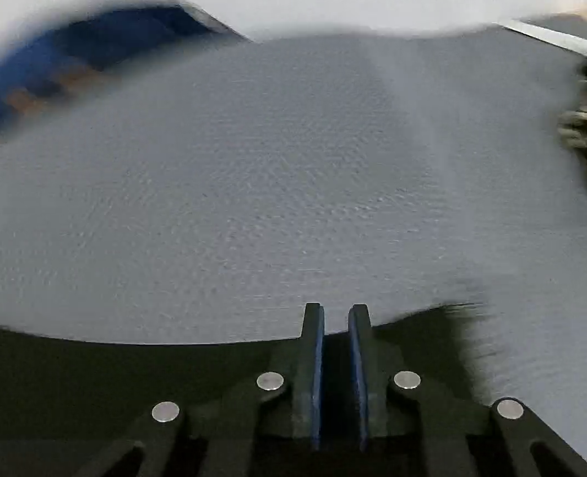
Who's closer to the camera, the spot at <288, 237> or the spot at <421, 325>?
The spot at <421, 325>.
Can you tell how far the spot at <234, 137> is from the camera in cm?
Approx. 22.7 cm.
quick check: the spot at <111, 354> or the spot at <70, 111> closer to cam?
The spot at <111, 354>.
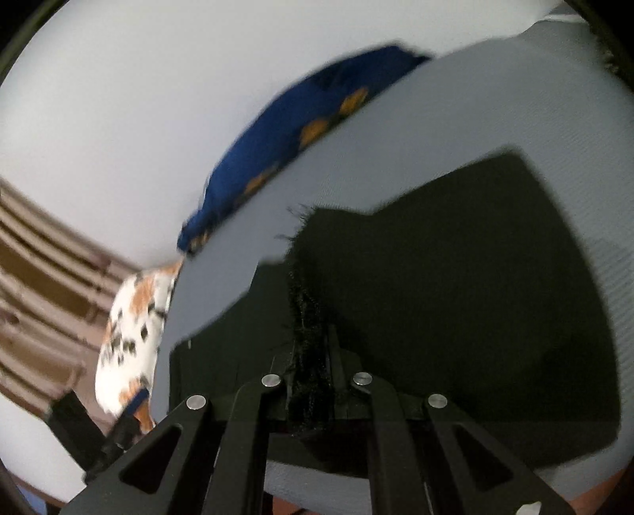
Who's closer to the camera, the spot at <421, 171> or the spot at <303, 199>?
The spot at <421, 171>.
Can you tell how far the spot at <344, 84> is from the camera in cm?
Approx. 34.1 cm.
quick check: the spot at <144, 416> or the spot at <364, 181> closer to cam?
The spot at <364, 181>.
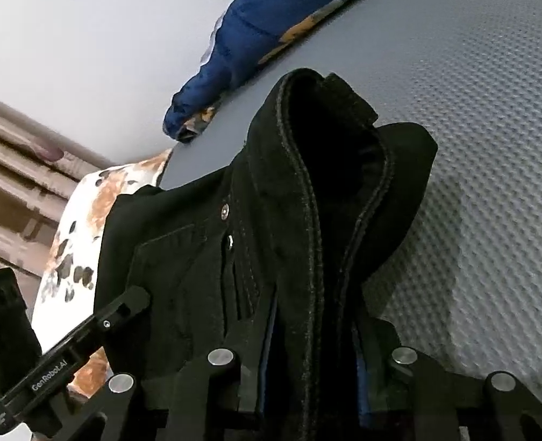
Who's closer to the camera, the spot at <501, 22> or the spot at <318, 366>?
The spot at <318, 366>.
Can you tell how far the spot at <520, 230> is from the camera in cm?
Approx. 11.9 cm.
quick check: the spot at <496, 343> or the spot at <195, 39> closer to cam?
The spot at <496, 343>.
